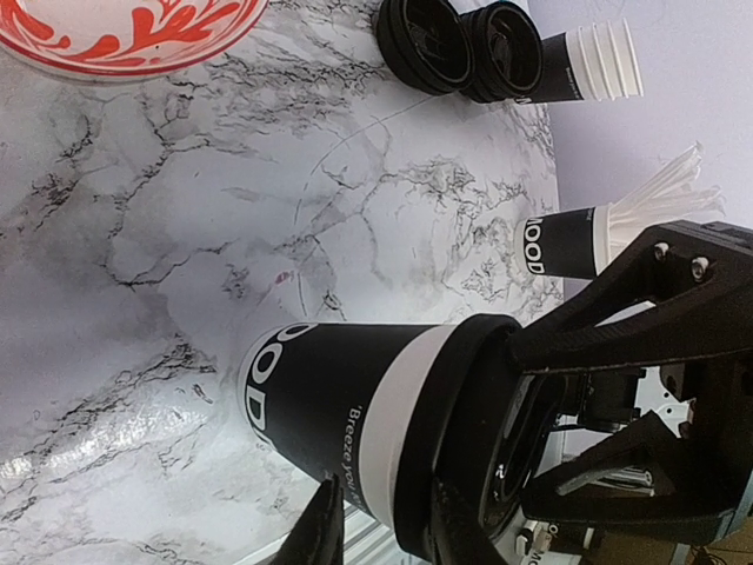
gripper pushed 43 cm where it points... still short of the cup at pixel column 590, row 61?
no
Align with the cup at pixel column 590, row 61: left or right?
The cup at pixel column 590, row 61 lies to the gripper's right.
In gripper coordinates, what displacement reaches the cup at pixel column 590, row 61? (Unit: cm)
The fingertips will meet the cup at pixel column 590, row 61 after a gripper-frame move of 20.5 cm to the right, 16.4 cm up and 32.3 cm forward.
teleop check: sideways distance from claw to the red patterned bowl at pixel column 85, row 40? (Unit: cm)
Measured sideways from the fingers, the position of the red patterned bowl at pixel column 85, row 40 is 11.3 cm to the left.
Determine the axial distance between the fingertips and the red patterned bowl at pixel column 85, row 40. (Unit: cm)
Depth-wise, along the approach, the red patterned bowl at pixel column 85, row 40 lies in front of the fingers by 6.6 cm.
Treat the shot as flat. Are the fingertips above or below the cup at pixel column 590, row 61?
In the shot, the fingertips are below the cup at pixel column 590, row 61.
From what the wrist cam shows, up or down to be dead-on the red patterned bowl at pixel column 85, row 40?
To be aimed dead at the red patterned bowl at pixel column 85, row 40, I should move in my camera view up.
